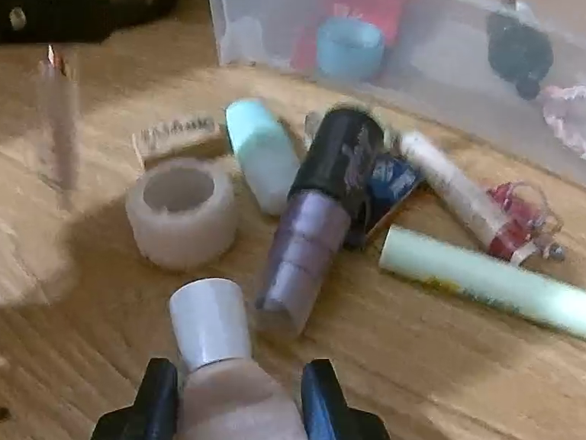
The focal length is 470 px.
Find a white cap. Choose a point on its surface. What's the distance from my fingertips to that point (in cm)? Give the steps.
Where the fingertips would meet: at (239, 387), depth ≈ 12.9 cm
White cap: at (207, 311), depth ≈ 12.1 cm
Ahead = object depth - fingertip depth = 12.1 - 12.9 = -0.8 cm
Right of the fingertips ≈ -0.8 cm
Down from the fingertips ≈ -2.3 cm
Straight-line distance = √(ahead² + right² + down²) = √((-0.8)² + (-0.8)² + (-2.3)²) = 2.6 cm
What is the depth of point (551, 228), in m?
0.172
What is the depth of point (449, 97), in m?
0.204
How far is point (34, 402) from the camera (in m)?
0.144
